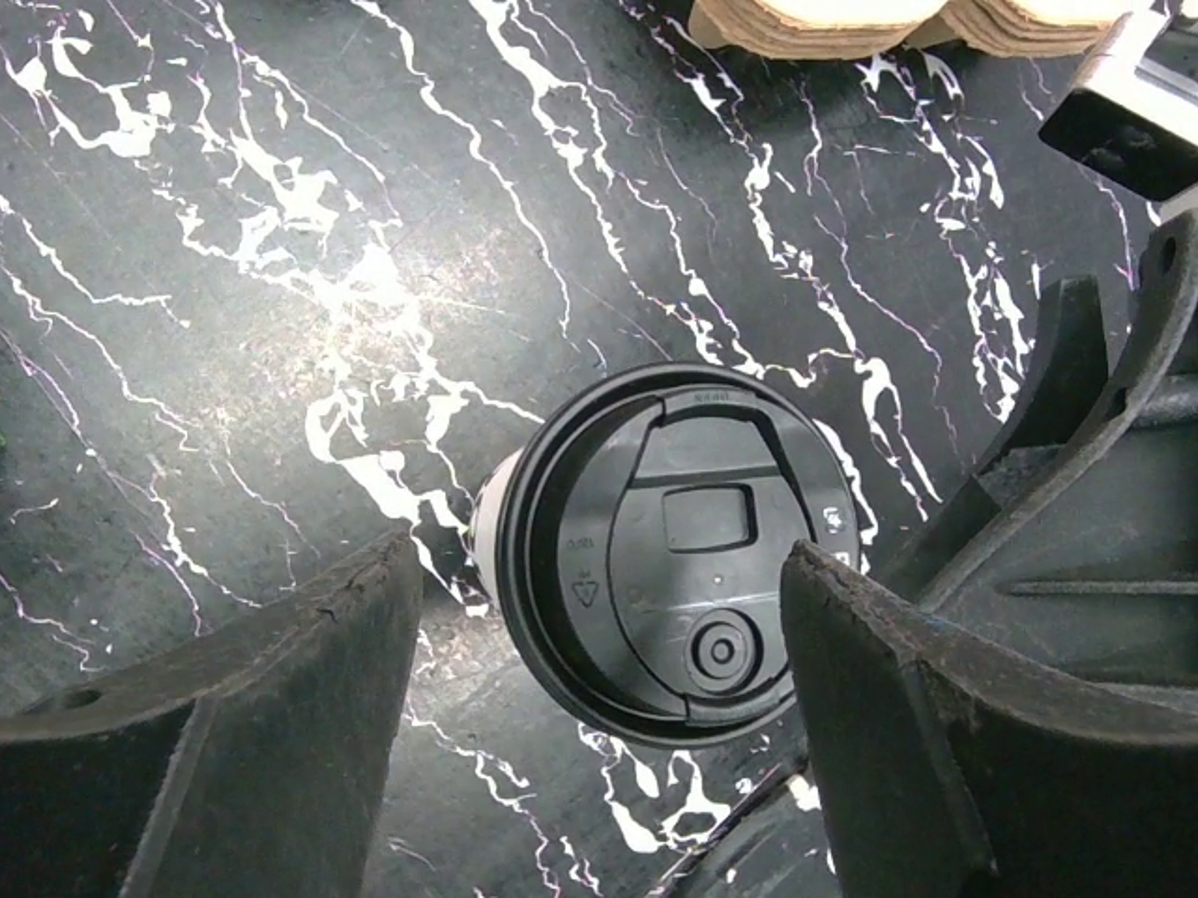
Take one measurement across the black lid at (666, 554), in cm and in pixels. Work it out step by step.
Real span ≈ 8.3 cm
Edges: (587, 722), (750, 379)
Span in pixels = √((750 - 587)² + (722 - 379)²) = 380 px
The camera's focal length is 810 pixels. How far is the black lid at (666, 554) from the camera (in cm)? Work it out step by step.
Distance from the camera = focal length · real span / span in pixels = 810 · 8.3 / 380 = 17.7 cm
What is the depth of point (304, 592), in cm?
11.3
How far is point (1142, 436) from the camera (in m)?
0.168
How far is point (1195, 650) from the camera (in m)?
0.169
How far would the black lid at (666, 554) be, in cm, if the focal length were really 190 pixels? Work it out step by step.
Distance from the camera = focal length · real span / span in pixels = 190 · 8.3 / 380 = 4.2 cm
